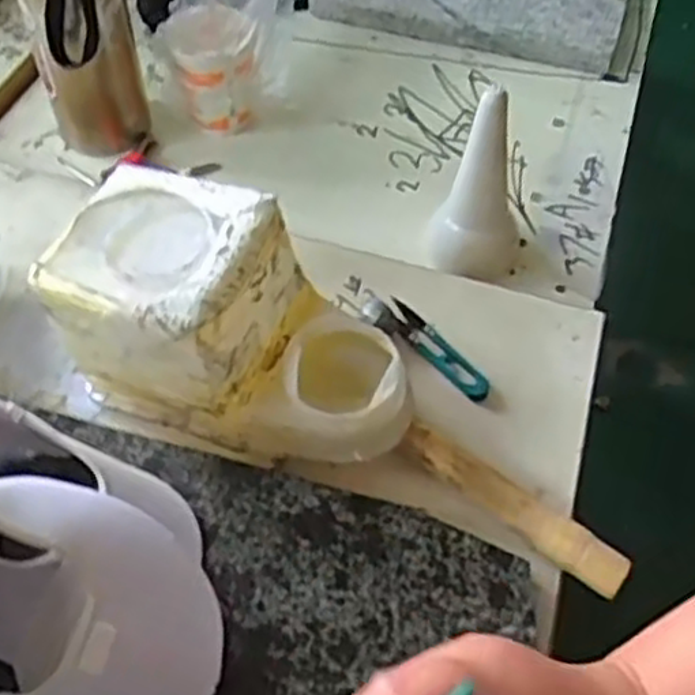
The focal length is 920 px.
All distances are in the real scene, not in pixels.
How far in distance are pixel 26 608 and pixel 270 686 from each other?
133 millimetres

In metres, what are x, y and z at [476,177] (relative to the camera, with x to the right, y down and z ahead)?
(0.092, -0.121, 0.642)

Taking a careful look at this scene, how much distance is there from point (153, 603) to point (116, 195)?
23.5cm

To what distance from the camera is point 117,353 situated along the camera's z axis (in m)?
0.529

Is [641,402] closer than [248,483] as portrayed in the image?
No

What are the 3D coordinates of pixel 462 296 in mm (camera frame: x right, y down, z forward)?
(84, -37, 659)

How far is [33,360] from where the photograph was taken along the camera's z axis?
0.612 m

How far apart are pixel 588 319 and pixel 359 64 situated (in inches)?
13.97

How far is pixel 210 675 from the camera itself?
470mm

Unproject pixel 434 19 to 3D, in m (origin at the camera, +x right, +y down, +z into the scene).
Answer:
(0.083, -0.314, 0.858)

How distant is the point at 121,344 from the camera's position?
51.4cm

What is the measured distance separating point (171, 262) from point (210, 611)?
0.186m

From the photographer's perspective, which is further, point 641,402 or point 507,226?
point 641,402

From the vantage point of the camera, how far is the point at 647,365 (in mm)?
1495

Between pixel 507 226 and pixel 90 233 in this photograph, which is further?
pixel 507 226

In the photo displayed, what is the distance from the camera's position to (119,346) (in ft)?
1.699

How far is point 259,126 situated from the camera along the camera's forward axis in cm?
77.5

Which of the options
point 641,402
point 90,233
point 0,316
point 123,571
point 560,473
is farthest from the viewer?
point 641,402

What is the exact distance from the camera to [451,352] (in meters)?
0.628

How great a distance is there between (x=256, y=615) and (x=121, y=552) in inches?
3.33

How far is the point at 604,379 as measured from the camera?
1.498 m

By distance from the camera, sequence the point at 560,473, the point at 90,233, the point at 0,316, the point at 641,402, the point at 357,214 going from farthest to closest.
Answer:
the point at 641,402 > the point at 357,214 > the point at 0,316 > the point at 560,473 > the point at 90,233

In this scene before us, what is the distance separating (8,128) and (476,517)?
51.9 centimetres
